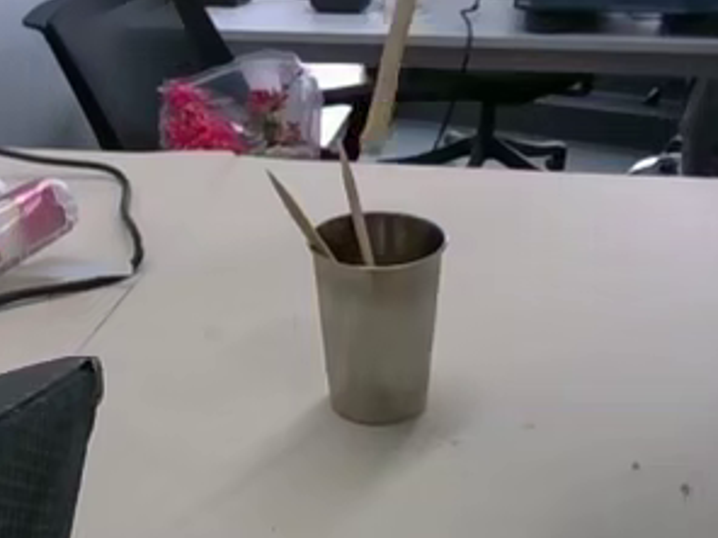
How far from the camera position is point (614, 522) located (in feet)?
1.220

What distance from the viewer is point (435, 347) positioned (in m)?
0.502

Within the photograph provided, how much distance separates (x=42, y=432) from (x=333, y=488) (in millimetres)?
324

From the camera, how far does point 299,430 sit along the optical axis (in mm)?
433

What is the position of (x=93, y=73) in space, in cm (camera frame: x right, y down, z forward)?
(-28.8, -20.9, 104.3)

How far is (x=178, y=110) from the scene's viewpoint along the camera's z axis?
3.524 feet

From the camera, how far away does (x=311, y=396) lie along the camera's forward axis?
458 mm

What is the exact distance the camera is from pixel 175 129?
1.077 metres

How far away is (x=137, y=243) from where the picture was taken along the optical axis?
607 millimetres

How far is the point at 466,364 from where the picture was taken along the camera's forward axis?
48.6 cm

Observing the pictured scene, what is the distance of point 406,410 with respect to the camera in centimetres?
44.0

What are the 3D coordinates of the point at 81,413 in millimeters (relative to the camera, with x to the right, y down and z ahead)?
(-28, 14, 94)

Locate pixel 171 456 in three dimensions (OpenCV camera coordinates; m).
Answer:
(-0.084, 0.084, 0.416)
